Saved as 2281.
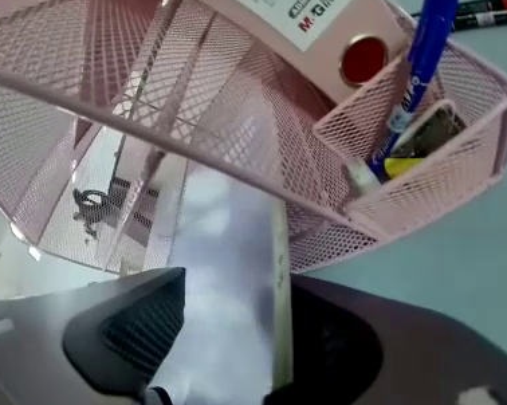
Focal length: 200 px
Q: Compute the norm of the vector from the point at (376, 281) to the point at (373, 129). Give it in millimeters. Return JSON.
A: {"answer_mm": 105}
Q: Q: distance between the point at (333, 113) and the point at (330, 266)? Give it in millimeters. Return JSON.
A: {"answer_mm": 123}
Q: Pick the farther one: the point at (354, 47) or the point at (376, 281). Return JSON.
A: {"answer": "point at (376, 281)"}
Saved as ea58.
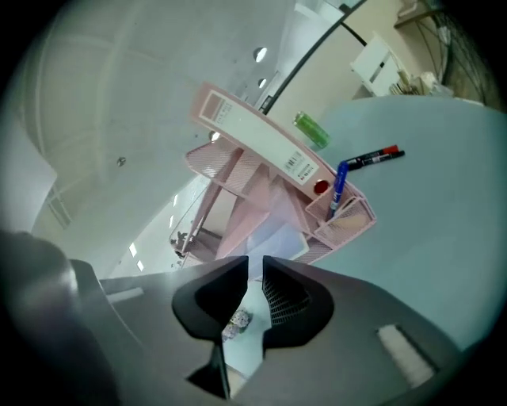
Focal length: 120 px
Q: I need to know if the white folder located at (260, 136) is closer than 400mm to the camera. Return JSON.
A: {"answer": true}
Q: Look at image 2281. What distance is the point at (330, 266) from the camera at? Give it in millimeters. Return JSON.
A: {"answer_mm": 170}
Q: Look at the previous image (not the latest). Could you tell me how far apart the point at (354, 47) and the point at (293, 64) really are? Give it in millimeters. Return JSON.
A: {"answer_mm": 33}
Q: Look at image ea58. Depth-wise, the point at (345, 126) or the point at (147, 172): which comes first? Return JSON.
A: {"answer": "point at (345, 126)"}
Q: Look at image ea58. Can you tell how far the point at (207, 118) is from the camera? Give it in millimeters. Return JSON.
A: {"answer_mm": 143}
